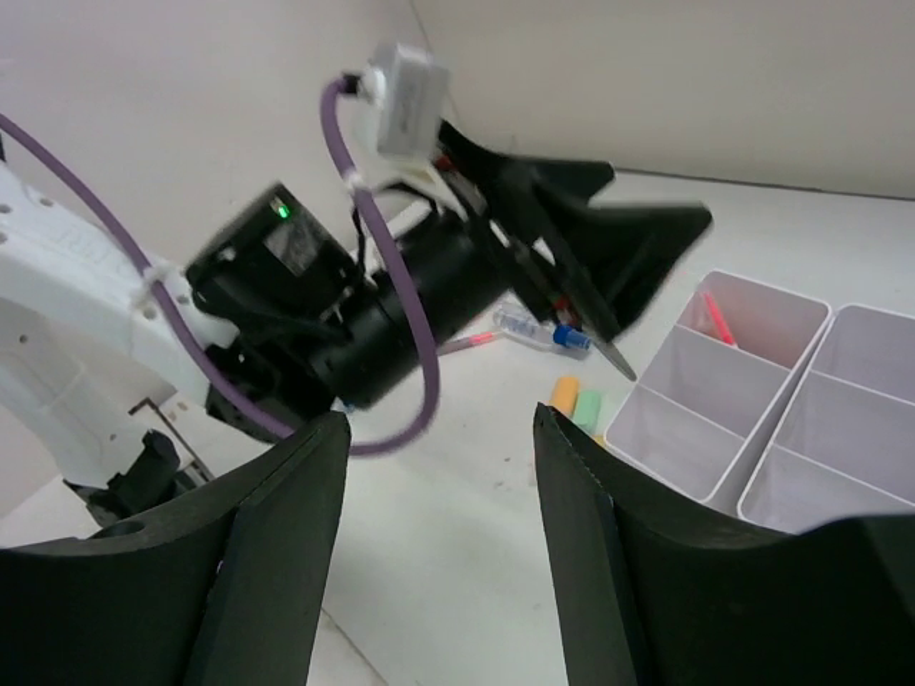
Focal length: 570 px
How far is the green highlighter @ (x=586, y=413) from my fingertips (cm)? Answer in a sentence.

Distance is 40.2 cm.

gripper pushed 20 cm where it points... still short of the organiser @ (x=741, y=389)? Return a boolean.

false

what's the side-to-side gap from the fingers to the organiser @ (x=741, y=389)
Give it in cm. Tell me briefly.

For the organiser @ (x=741, y=389): 21.3 cm to the right.

